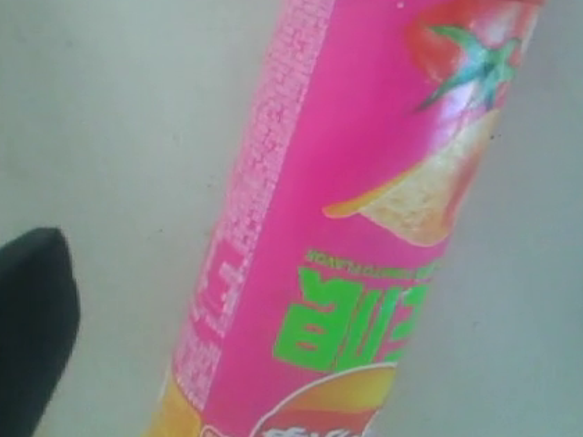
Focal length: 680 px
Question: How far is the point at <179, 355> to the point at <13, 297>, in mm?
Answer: 104 millimetres.

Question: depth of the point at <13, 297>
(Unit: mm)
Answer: 103 millimetres.

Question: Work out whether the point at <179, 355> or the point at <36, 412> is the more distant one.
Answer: The point at <179, 355>.

